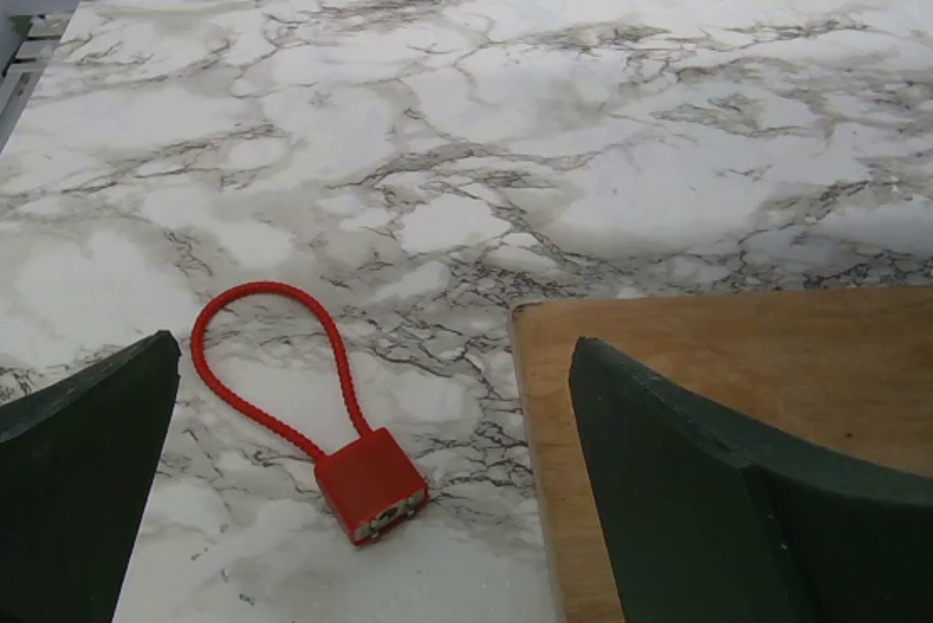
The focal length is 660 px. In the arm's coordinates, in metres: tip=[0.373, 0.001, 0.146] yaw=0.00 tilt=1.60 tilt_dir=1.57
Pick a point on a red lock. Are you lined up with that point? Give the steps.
Red lock: at (371, 484)
Going straight down, the gripper lands at: (389, 553)
Error right in the image ≈ -0.006 m
Error up in the image ≈ 0.018 m
Image right, in the arm's axes = (cos(yaw), sin(yaw)) = (cos(0.00), sin(0.00)) = (1.000, 0.000)
Image up, in the arm's axes = (-sin(yaw), cos(yaw)) = (0.000, 1.000)
Move = error right · image right + error up · image up = -0.006 · (1.000, 0.000) + 0.018 · (0.000, 1.000) = (-0.006, 0.018) m
Target = tip + move = (0.373, 0.001) + (-0.006, 0.018) = (0.367, 0.019) m
Distance to move = √((-0.006)² + 0.018²) = 0.019 m
Lined up (within 0.02 m)? 0.019 < 0.02, so yes
